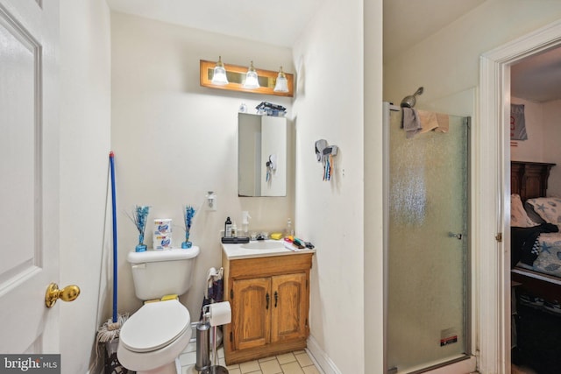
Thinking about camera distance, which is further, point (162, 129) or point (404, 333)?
point (162, 129)

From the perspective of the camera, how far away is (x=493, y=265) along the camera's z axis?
5.49 feet

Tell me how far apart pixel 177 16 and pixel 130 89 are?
0.73m

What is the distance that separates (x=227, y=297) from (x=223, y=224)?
26.1 inches

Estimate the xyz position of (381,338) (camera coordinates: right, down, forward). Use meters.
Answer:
(0.56, 0.83, 1.33)

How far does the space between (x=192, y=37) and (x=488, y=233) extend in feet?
9.34

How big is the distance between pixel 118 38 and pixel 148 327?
2.18m

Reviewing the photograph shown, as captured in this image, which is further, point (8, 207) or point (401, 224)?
point (401, 224)

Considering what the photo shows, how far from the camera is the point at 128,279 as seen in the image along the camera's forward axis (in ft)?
6.55

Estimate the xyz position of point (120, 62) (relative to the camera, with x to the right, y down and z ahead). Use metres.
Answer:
(-1.31, -1.02, 1.98)

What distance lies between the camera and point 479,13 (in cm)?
179

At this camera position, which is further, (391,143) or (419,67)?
(419,67)

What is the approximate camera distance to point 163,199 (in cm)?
208

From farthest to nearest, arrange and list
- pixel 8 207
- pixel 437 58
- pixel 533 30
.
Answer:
pixel 437 58
pixel 533 30
pixel 8 207

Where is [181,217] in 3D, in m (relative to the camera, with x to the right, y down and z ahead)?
(-0.87, 0.27, 2.13)

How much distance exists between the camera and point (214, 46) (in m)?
2.24

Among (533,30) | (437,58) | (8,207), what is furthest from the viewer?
(437,58)

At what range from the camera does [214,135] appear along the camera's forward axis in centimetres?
222

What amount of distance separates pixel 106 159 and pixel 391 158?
206cm

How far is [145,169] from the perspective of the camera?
2.04 m

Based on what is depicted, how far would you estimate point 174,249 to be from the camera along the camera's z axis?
204 centimetres

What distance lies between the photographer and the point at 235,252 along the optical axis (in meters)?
1.85

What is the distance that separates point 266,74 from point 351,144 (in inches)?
50.3
